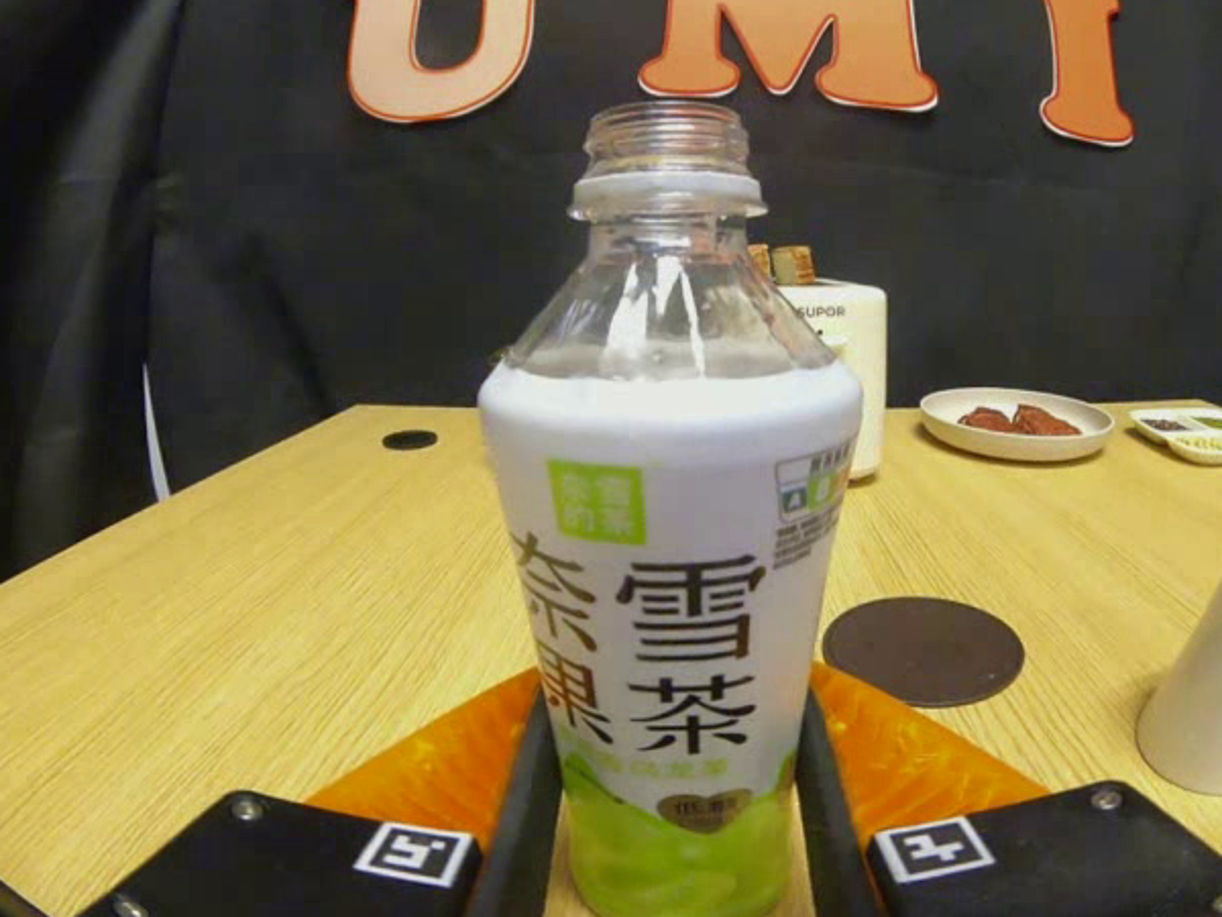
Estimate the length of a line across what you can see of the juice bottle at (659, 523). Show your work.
True size: about 4.8 cm
Edge pixels: (514, 553), (845, 486)
Size in pixels = sqrt((845 - 514)^2 + (553 - 486)^2) = 338 px
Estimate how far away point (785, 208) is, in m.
0.69
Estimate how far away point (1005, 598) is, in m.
0.28
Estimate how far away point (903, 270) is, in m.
0.71
